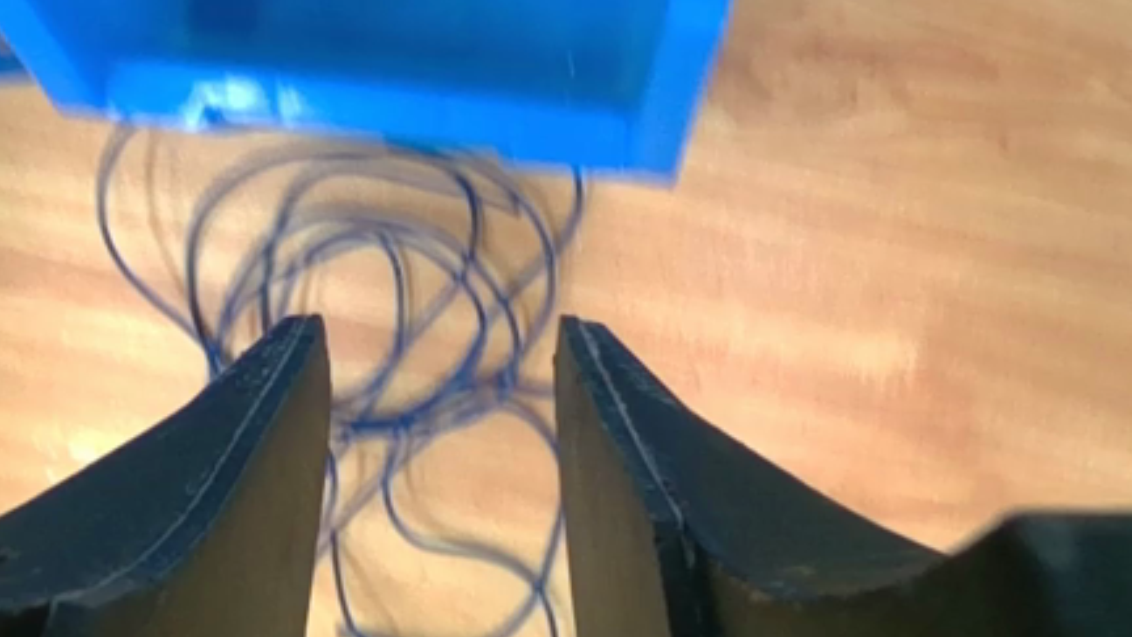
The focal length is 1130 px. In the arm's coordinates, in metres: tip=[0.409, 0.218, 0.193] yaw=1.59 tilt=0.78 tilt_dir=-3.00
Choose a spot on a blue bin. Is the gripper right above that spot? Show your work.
Blue bin: at (514, 40)
Spot straight below the gripper: (516, 207)
Error right in the image: about 0.000 m
Error up in the image: about 0.047 m
Image right, in the arm's axes = (cos(yaw), sin(yaw)) = (cos(1.59), sin(1.59)) = (-0.019, 1.000)
Image up, in the arm's axes = (-sin(yaw), cos(yaw)) = (-1.000, -0.019)
Move = error right * image right + error up * image up = 0.000 * (-0.019, 1.000) + 0.047 * (-1.000, -0.019) = (-0.047, -0.001) m
Goal = tip + move = (0.409, 0.218) + (-0.047, -0.001) = (0.362, 0.217) m
Length of the move = sqrt((-0.047)^2 + (-0.001)^2) = 0.047 m
Lined up (within 0.02 m)? 0.047 >= 0.02, so no
